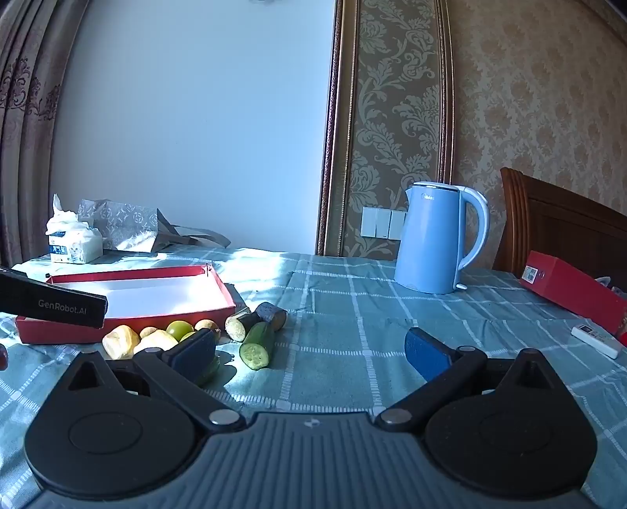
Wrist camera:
Can you tell me which is farther away, point x=143, y=178 or point x=379, y=332? Answer: point x=143, y=178
Depth estimate for point x=308, y=80, please. Use cm. Round it. Answer: 83cm
Say whether point x=285, y=249 is located less than 60cm from the camera that shot this. Write 1 for yes and 0 for no. Answer: 0
Depth to point x=148, y=157, please. Use cm. Round it. Answer: 92cm
Quick check: how far is point x=308, y=80 from point x=303, y=105? Use cm. Round it. Answer: 10cm
Distance of point x=517, y=96 relative to point x=148, y=157? Use cm. Round it. Answer: 144cm
